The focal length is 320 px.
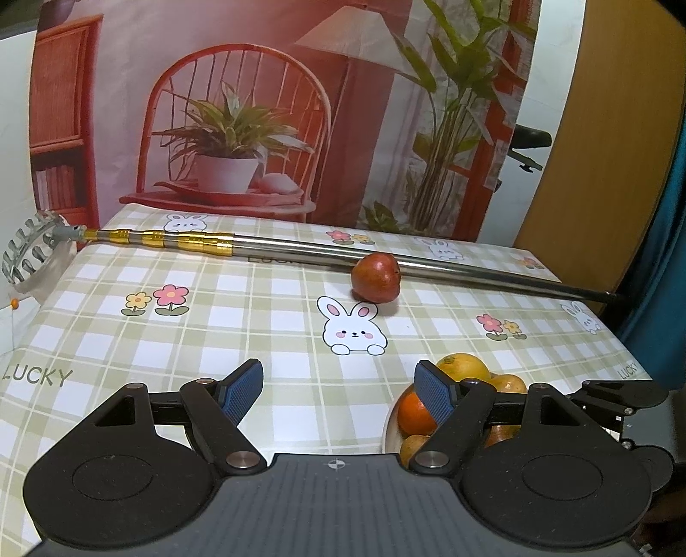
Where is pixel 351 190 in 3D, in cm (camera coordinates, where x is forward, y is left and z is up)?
(73.2, -3.4, 22.7)

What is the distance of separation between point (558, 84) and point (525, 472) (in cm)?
153.5

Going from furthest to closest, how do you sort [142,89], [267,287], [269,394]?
[142,89]
[267,287]
[269,394]

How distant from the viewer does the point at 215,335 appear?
287 mm

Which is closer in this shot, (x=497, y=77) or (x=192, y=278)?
(x=192, y=278)

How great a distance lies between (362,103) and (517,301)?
506 millimetres

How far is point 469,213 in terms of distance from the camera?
2.702 feet

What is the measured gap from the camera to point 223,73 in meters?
0.50

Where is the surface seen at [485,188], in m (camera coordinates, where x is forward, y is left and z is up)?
(0.790, -0.415, 0.274)

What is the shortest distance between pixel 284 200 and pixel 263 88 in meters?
0.26

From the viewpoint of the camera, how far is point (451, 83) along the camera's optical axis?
0.60 metres

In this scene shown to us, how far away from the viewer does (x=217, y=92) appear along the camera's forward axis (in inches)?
20.48

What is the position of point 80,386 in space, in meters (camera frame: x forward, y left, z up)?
(0.195, 0.220, -0.086)

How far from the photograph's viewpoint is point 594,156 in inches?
20.03

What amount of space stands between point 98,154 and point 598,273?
1.20 m

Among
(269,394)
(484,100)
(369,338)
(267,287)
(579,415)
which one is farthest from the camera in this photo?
(484,100)

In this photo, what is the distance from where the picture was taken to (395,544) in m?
0.04

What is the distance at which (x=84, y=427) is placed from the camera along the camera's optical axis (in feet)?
0.18

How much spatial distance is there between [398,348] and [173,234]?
0.32 metres

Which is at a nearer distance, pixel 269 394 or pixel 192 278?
pixel 269 394

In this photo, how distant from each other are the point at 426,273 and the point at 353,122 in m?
0.40

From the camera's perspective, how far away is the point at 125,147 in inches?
20.77

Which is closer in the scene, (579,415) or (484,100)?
(579,415)
